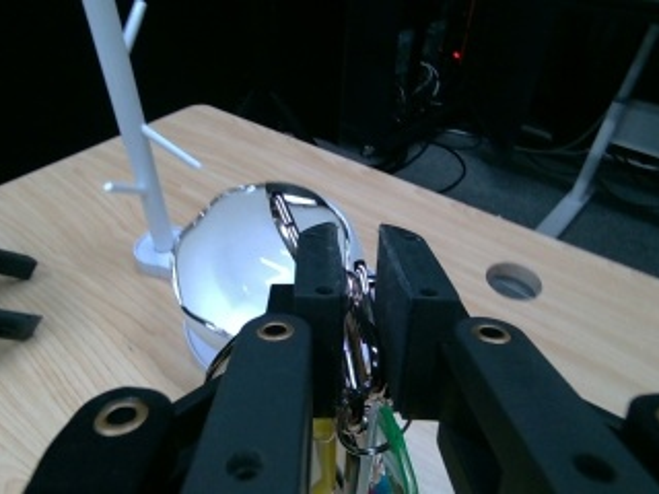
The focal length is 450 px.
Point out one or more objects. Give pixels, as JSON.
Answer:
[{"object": "metal ring", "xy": [359, 309]}]

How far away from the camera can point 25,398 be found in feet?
1.054

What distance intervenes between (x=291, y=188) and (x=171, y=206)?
23.8 cm

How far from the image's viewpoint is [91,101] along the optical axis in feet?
3.460

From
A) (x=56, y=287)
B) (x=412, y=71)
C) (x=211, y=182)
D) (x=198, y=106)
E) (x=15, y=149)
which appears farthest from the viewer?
(x=412, y=71)

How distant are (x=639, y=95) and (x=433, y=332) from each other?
181.2 centimetres

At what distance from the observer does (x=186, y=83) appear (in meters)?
1.372

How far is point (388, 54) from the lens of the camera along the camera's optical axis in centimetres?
156.4

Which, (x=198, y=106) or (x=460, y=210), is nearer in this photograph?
(x=460, y=210)

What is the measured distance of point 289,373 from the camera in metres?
0.062

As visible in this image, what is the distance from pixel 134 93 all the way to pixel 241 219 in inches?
4.84

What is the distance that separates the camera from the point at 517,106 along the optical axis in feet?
4.914

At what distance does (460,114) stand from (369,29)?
0.679 metres

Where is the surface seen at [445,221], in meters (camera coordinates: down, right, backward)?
(-0.028, 0.125, -0.485)

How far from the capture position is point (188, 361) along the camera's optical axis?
1.135 feet

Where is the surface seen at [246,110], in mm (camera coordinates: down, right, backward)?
(-483, -294, -1569)

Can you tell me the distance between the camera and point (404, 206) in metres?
0.504

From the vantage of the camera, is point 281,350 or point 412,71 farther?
point 412,71
